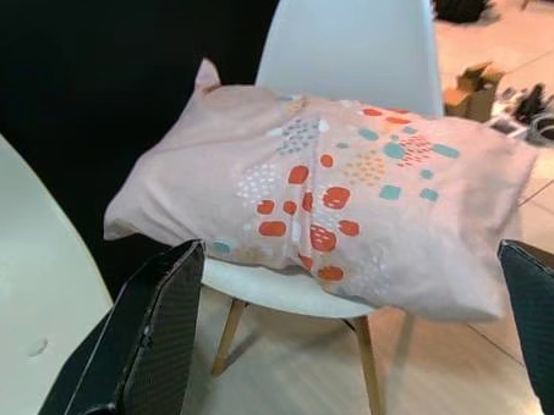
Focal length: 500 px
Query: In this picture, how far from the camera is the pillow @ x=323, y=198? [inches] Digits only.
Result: 25.8
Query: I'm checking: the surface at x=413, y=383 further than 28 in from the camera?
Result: yep
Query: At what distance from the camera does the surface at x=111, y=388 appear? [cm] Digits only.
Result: 7.2
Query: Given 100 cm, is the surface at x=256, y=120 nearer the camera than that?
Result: yep
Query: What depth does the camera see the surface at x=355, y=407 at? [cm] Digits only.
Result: 99.1
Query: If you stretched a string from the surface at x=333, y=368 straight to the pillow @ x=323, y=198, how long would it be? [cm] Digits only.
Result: 54.1
